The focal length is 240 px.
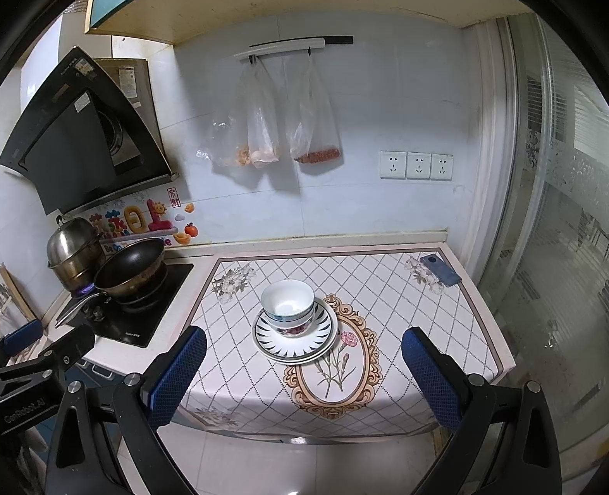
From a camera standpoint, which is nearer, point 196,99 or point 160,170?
point 196,99

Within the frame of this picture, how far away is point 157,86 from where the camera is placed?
56.3cm

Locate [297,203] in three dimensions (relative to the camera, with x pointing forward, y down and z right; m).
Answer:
(0.814, -0.150, -0.023)

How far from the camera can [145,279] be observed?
639 mm

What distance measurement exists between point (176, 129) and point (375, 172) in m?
0.68

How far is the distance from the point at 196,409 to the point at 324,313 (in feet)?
1.45

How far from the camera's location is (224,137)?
61.7 cm

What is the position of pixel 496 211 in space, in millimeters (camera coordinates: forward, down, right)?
(590, -125, 624)

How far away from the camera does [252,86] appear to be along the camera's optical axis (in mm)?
551

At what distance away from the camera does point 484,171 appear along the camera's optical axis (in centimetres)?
56.9

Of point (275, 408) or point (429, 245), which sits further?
point (429, 245)

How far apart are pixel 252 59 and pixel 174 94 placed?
0.29 m

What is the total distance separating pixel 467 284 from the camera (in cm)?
63.5

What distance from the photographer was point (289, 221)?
2.805 ft

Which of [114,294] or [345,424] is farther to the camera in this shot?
[114,294]

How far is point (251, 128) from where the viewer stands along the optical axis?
0.60 metres

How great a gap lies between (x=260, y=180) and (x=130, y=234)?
0.70 m
